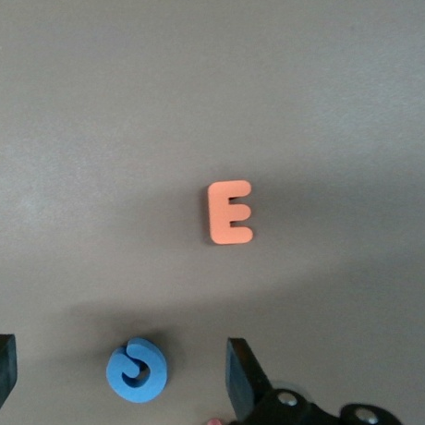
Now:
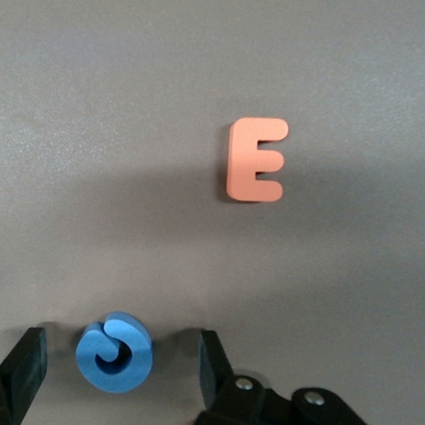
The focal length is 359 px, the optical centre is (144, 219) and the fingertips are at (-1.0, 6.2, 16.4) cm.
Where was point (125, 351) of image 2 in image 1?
[144, 369]
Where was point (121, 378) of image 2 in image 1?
[143, 390]
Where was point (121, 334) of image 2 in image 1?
[140, 355]
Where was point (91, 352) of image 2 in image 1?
[118, 371]
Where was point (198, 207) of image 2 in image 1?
[189, 250]
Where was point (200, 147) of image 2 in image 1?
[186, 205]
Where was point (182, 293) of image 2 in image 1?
[185, 319]
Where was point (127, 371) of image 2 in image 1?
[148, 384]
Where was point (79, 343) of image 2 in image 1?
[108, 364]
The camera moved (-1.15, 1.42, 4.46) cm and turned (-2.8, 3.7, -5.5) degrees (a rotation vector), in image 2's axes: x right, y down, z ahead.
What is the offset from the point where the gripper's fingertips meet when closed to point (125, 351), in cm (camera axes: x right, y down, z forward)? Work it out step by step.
In image 1: (144, 369)
Lens distortion: small
Corrected for the turn = (144, 369) rotated by (2.8, -3.7, 5.5) degrees = (108, 347)
Shift in x = 108 - 125 = -17 px
Pixels from centre = 108 - 144 = -36 px
Depth = (focal length × move right - pixels from centre × move ahead) / shift = (359 × (-1.15) - (-36) × 4.46) / (-17) = (-412.85 - (-160.56)) / (-17) = -252.29 / (-17) = 14.8 cm
Right of the camera = (x - centre x) × depth / focal length = (125 - 144) × 14.8 / 359 = -0.8 cm
Down from the camera = (y - centre y) × depth / focal length = (351 - 219) × 14.8 / 359 = 5.4 cm
Offset = (right, down, depth) - fingertips = (-0.8, 5.4, 14.8) - (-1.0, 6.2, 16.4) = (0.2, -0.8, -1.6) cm
Between the fingers? yes
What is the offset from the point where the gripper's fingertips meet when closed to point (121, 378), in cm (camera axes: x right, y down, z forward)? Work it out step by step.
In image 1: (143, 390)
Lens distortion: small
Corrected for the turn = (143, 390) rotated by (2.8, -3.7, 5.5) degrees = (105, 368)
Shift in x = 105 - 121 = -16 px
Pixels from centre = 105 - 144 = -39 px
Depth = (focal length × move right - pixels from centre × move ahead) / shift = (359 × (-1.15) - (-39) × 4.46) / (-16) = (-412.85 - (-173.94)) / (-16) = -238.91 / (-16) = 14.9 cm
Right of the camera = (x - centre x) × depth / focal length = (121 - 144) × 14.9 / 359 = -1.0 cm
Down from the camera = (y - centre y) × depth / focal length = (378 - 219) × 14.9 / 359 = 6.6 cm
Offset = (right, down, depth) - fingertips = (-1.0, 6.6, 14.9) - (-1.0, 6.2, 16.4) = (0.0, 0.4, -1.5) cm
Between the fingers? yes
